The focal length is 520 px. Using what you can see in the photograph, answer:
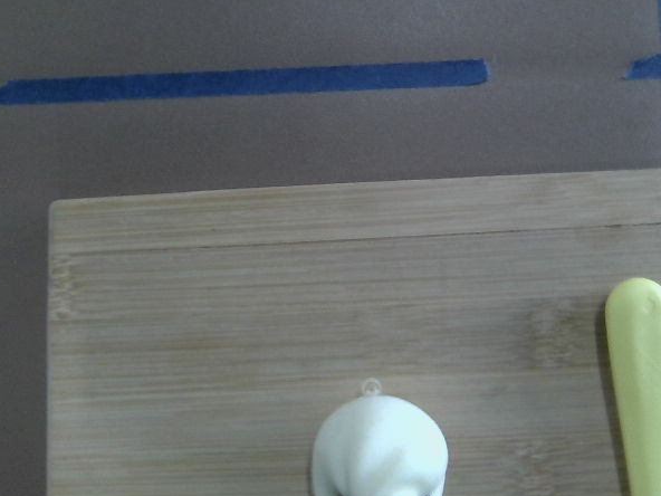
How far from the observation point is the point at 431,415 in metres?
0.169

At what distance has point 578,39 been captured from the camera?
7.61 inches

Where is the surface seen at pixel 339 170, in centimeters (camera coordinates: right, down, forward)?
(0.4, -2.9, 19.3)

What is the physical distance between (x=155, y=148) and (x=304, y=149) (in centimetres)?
5.6

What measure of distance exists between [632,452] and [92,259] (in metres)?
0.186

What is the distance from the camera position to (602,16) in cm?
19.4

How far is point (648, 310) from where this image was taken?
0.525 ft

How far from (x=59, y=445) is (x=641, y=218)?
20.8 centimetres

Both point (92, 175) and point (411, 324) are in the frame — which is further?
point (92, 175)

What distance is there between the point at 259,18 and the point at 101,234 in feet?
0.330

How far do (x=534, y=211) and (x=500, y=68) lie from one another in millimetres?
60

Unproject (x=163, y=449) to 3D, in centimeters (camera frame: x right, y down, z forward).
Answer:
(-5.5, 6.6, 17.1)

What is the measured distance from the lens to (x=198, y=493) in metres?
0.170

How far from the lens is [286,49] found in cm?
19.7

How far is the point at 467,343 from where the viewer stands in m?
0.170

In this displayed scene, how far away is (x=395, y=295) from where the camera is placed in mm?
173

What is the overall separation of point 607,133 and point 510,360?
0.307 feet

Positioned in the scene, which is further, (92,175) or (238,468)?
(92,175)

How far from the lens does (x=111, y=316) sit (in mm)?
176

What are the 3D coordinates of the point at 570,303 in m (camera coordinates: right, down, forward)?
(0.079, 0.018, 0.169)

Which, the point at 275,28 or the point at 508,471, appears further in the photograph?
the point at 275,28
